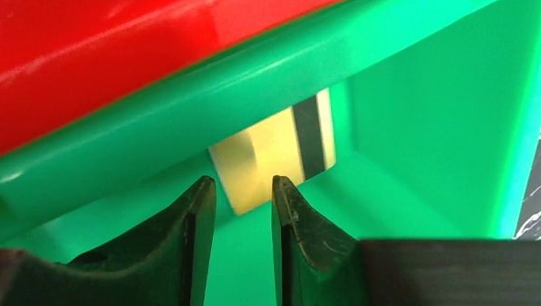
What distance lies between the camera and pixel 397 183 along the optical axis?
0.579ft

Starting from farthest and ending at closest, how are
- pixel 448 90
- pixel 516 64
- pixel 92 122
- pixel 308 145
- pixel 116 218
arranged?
pixel 308 145, pixel 116 218, pixel 448 90, pixel 516 64, pixel 92 122

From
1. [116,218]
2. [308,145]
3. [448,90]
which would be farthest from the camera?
[308,145]

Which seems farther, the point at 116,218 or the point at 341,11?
the point at 116,218

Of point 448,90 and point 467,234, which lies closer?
point 448,90

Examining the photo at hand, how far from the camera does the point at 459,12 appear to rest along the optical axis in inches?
3.00

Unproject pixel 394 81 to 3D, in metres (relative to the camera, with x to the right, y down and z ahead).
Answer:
(0.046, -0.027, 0.148)

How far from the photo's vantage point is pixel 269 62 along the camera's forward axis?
63mm

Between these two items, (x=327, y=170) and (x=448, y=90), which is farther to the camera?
(x=327, y=170)

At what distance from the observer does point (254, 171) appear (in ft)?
0.564

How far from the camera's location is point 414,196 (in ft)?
0.558

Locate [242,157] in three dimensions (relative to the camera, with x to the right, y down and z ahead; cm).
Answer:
(-1.1, 0.2, 16.4)

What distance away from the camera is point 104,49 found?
0.176 ft

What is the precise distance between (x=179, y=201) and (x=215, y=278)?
0.060 m

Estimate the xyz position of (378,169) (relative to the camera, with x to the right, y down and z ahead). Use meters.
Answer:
(0.049, 0.007, 0.185)

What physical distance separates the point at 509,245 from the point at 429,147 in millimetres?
121

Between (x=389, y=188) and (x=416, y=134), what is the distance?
0.034 metres

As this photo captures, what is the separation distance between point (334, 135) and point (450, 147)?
57 mm

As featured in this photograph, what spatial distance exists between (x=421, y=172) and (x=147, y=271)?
12.7cm

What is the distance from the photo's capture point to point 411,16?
71 millimetres

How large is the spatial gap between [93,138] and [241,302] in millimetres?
113

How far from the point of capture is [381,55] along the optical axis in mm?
72

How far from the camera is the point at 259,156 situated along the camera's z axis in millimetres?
169
